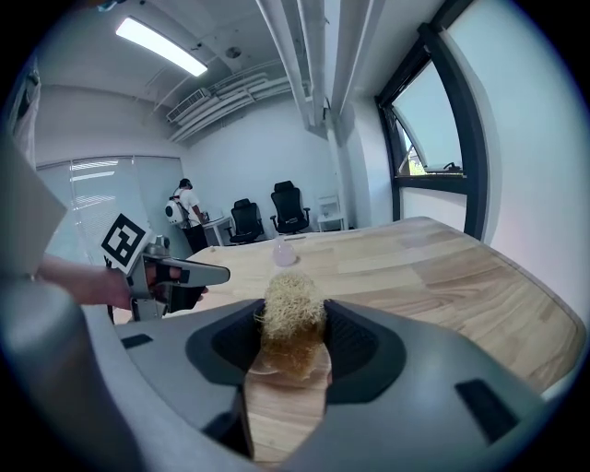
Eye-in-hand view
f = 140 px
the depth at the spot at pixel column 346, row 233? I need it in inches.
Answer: ~23.4 inches.
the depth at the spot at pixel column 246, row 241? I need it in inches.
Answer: ~87.0 inches.
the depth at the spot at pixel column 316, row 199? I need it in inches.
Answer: ~95.7 inches.
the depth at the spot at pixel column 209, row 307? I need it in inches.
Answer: ~12.3 inches.
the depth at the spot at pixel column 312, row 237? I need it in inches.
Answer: ~25.5 inches.
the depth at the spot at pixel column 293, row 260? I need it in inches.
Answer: ~18.1 inches.
